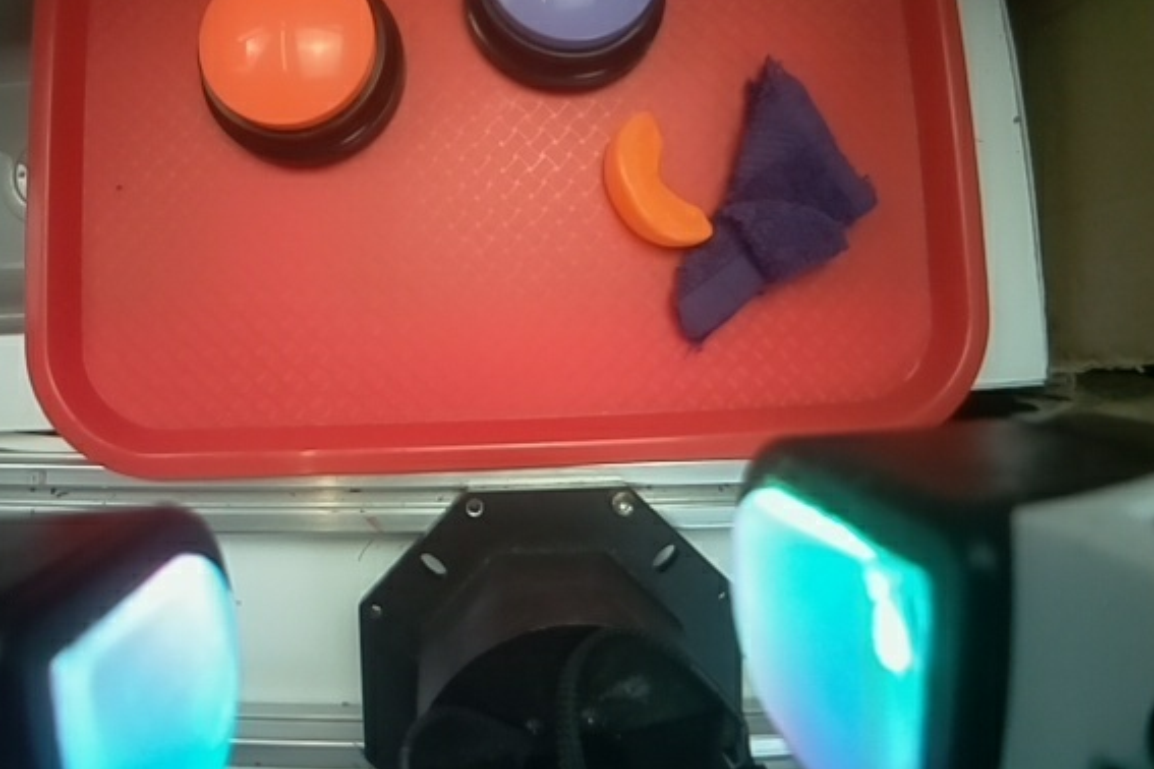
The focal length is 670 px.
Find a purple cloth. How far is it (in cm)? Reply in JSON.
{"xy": [772, 202], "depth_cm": 27.1}
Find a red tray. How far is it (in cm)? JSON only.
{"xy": [485, 399], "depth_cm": 28.7}
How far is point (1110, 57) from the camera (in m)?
0.257
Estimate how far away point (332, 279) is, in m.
0.287
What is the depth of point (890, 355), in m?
0.290
